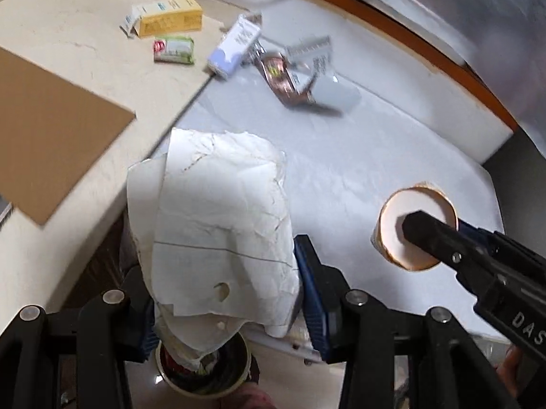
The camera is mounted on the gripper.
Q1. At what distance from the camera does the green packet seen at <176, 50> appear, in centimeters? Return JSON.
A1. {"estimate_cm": 40.5}

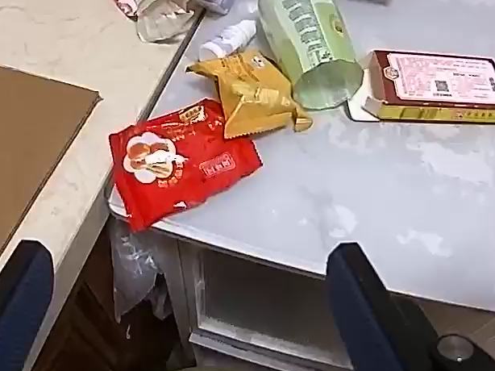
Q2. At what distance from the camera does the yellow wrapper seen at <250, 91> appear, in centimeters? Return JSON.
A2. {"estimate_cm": 36.3}

